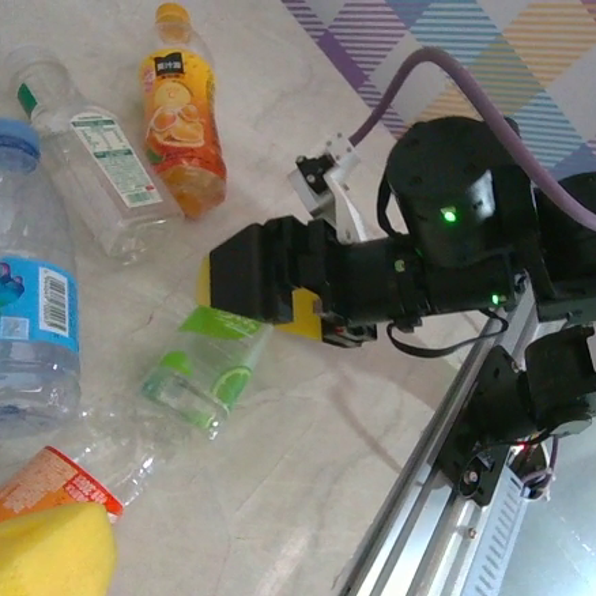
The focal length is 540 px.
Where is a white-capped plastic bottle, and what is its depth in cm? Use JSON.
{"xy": [109, 187], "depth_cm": 34.2}
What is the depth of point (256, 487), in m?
0.386
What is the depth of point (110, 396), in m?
0.348
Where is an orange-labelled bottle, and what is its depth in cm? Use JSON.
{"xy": [176, 74], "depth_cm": 42.6}
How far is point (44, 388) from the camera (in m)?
0.283
